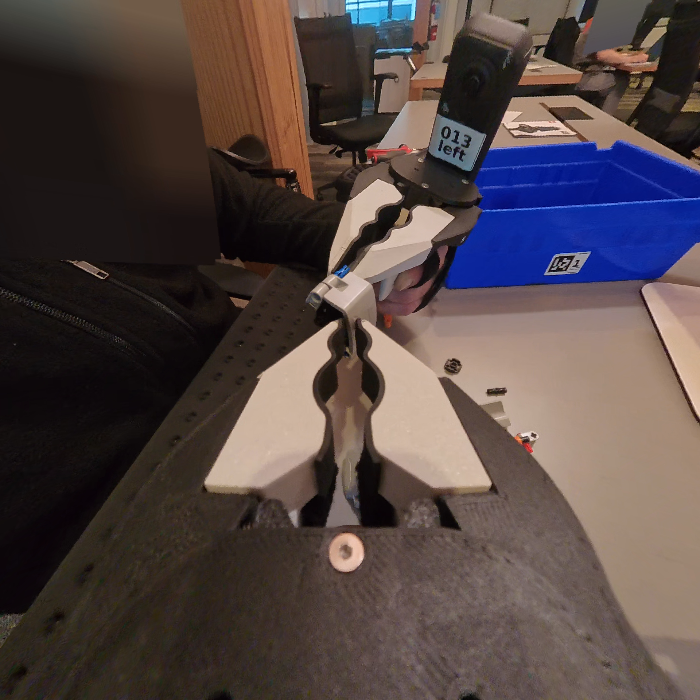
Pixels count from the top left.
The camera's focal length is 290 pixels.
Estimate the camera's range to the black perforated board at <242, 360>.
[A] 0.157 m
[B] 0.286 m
B
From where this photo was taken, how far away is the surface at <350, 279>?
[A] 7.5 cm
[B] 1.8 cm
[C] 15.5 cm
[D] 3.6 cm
C
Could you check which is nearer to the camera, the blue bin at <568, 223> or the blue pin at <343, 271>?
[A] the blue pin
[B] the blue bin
A
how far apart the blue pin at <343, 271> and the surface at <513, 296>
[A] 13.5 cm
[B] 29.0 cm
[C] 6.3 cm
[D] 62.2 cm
B
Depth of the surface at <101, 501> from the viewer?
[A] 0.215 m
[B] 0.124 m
A
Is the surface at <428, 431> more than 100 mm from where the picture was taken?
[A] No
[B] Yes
A
